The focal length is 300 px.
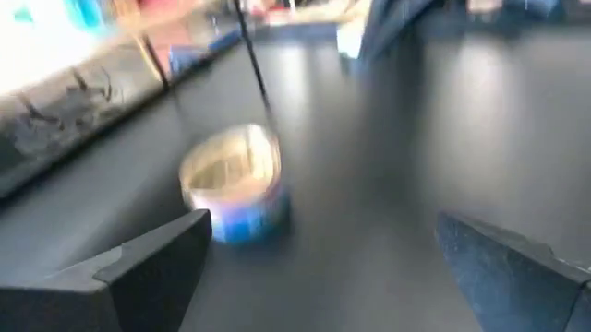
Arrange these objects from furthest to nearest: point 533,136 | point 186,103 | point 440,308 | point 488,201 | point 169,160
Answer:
point 186,103, point 169,160, point 533,136, point 488,201, point 440,308

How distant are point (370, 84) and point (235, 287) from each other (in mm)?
301

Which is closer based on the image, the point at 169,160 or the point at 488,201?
the point at 488,201

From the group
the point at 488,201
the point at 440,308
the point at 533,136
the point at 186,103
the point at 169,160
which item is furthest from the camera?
the point at 186,103

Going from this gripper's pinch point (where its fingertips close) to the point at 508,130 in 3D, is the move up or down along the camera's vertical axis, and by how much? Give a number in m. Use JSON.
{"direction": "up", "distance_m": 0.055}

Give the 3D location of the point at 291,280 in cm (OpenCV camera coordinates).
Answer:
(-0.5, 7.8, 20.8)

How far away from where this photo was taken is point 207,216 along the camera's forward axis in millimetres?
103

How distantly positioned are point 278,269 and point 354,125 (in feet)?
0.604

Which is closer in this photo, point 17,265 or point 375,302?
point 375,302

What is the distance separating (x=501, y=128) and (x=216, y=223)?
0.273 m

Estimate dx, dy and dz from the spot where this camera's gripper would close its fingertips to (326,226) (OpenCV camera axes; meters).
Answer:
(0.012, 0.027, 0.128)

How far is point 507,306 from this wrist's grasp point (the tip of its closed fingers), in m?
0.057

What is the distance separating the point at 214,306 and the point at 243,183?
3.50 inches

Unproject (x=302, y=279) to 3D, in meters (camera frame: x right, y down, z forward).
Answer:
(0.003, 0.077, 0.207)

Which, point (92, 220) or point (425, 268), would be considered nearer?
point (425, 268)

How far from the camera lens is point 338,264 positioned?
0.210 metres

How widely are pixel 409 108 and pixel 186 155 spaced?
26.5cm

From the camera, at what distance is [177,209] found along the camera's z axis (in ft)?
0.942

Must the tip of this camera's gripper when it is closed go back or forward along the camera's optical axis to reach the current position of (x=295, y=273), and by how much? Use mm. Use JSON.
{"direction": "forward", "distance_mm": 103}

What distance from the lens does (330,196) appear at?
260 millimetres

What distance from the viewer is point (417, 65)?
0.405 metres

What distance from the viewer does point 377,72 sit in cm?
41.6

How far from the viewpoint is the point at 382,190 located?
0.830 ft

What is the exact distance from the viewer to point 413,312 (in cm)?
17.7

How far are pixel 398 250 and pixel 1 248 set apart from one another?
0.377m

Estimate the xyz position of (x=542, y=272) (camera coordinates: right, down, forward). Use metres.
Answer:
(0.054, 0.023, 0.065)

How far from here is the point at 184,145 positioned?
37.6cm
